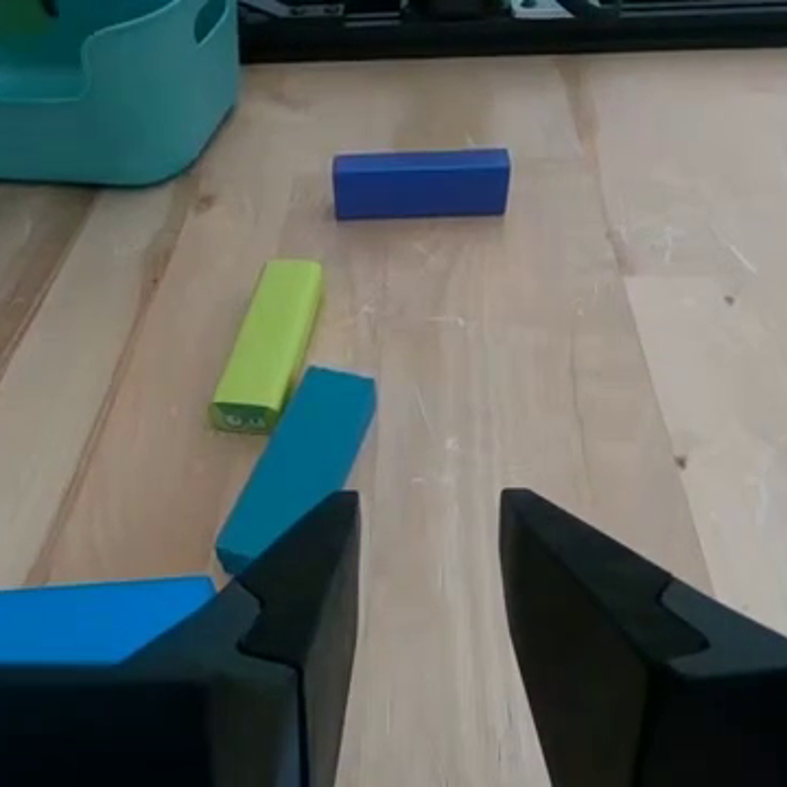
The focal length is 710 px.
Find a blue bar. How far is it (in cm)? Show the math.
Pixel: (420, 184)
Endpoints: (333, 187), (507, 181)
Span in the image = sqrt((507 - 333)**2 + (187 - 181)**2) = 174 px
Real span ~ 7.5 cm
Distance = focal length * real span / span in the image = 710 * 7.5 / 174 = 30.6 cm
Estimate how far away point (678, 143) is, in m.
0.347
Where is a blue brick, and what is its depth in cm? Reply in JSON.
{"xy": [62, 619], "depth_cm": 18.0}
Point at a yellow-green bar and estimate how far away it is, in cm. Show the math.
Pixel: (265, 344)
Endpoints: (239, 333), (304, 359)
Span in the image = sqrt((304 - 239)**2 + (359 - 333)**2) = 70 px
Real span ~ 2.5 cm
Distance = focal length * real span / span in the image = 710 * 2.5 / 70 = 25.4 cm
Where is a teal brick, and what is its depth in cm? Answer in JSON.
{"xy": [296, 464], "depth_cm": 21.2}
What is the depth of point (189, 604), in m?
0.181
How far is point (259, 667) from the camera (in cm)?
5.7
